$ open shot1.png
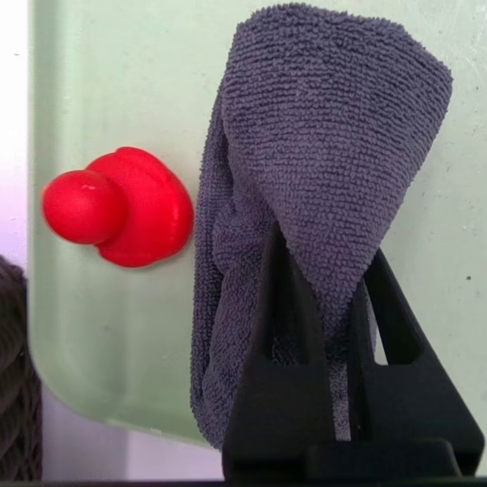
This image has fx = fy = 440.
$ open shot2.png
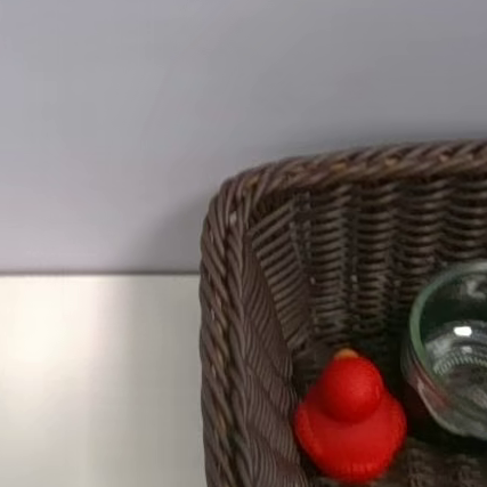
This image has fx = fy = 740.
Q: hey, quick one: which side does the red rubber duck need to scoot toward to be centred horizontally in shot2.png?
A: left
